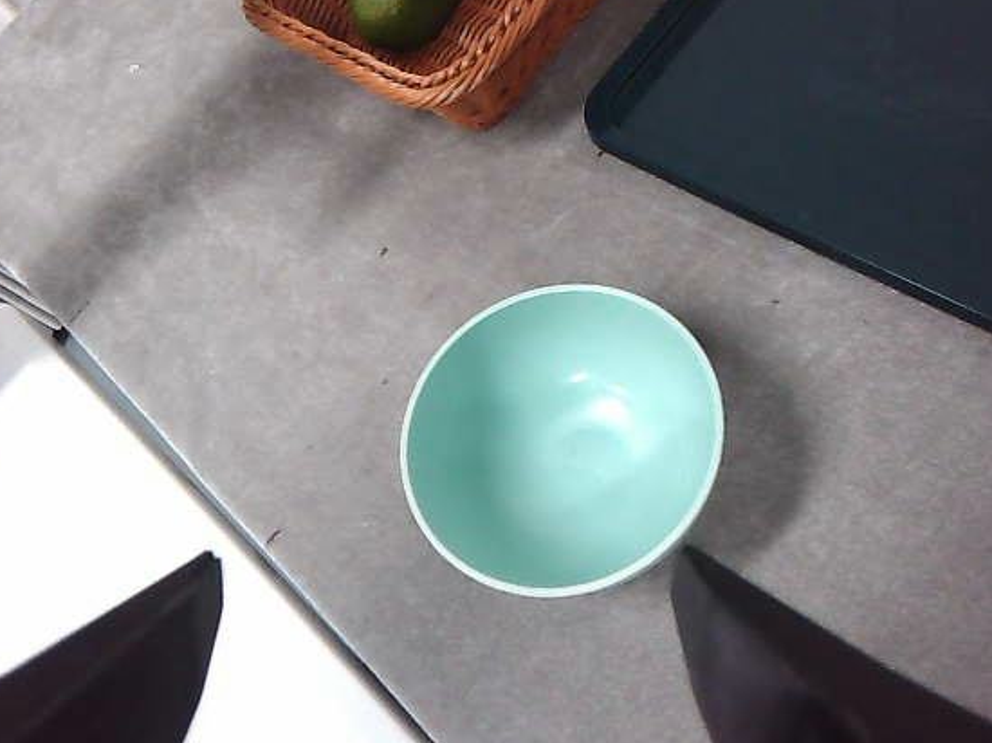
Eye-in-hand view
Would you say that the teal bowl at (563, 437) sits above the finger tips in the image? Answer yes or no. Yes.
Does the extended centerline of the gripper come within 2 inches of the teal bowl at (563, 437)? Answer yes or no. No.
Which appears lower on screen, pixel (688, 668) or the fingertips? Pixel (688, 668).
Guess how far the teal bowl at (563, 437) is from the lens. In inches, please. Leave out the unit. 13.7
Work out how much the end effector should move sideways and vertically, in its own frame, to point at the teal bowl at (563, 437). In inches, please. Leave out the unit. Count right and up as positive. [1.9, -3.0]
